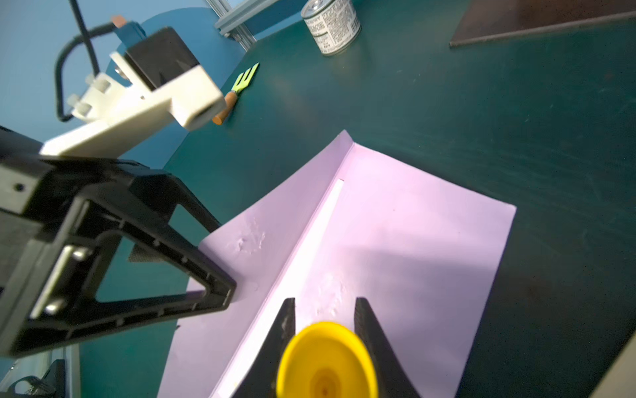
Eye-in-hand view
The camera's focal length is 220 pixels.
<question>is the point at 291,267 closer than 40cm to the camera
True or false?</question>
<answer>true</answer>
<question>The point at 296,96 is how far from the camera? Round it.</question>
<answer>37cm</answer>
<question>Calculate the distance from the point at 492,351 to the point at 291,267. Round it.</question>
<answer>14cm</answer>
